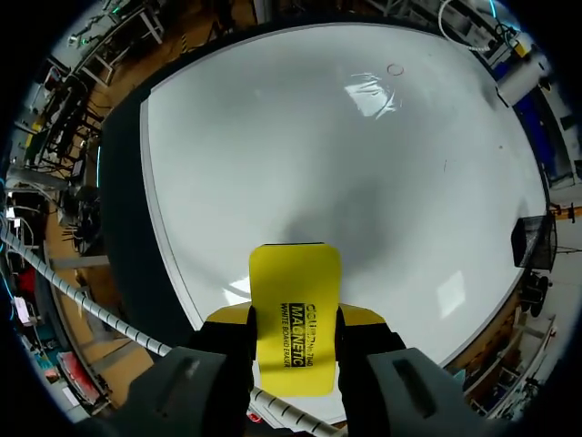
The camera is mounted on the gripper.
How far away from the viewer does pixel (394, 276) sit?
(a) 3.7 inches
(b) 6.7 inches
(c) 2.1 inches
b

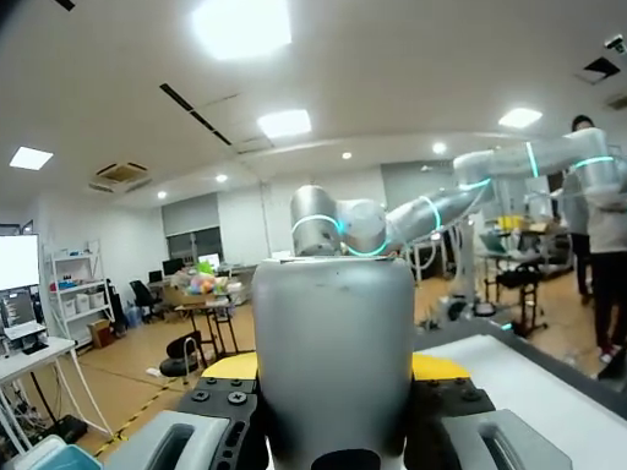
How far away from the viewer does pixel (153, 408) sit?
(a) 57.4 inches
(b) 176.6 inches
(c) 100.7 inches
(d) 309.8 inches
a

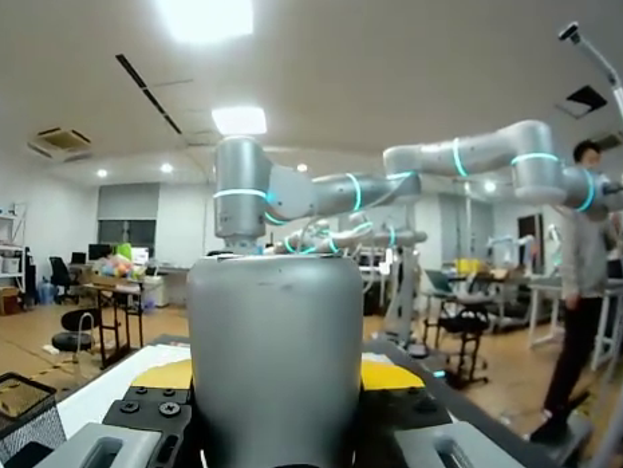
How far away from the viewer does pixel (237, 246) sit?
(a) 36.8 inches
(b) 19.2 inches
b

